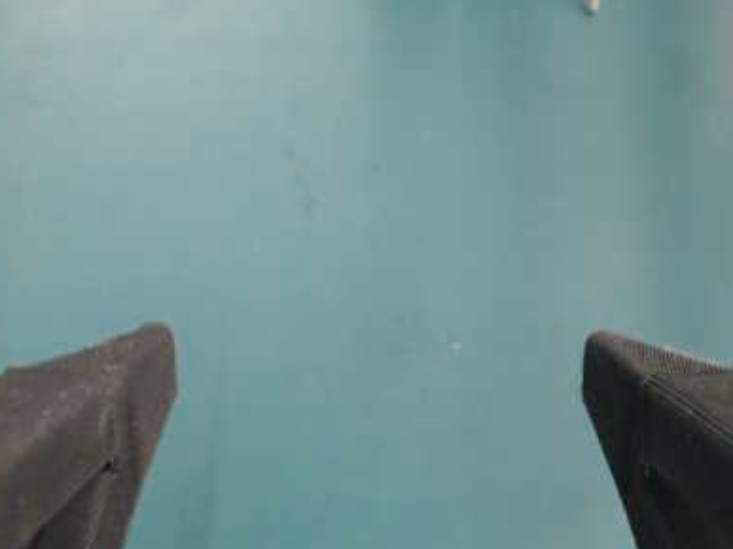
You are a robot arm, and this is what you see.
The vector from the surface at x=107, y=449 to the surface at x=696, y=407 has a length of 0.065 m.
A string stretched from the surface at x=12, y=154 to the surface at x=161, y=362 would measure 0.126 m.
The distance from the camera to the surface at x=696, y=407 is 0.126 m.
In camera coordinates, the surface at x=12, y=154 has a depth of 0.267 m.
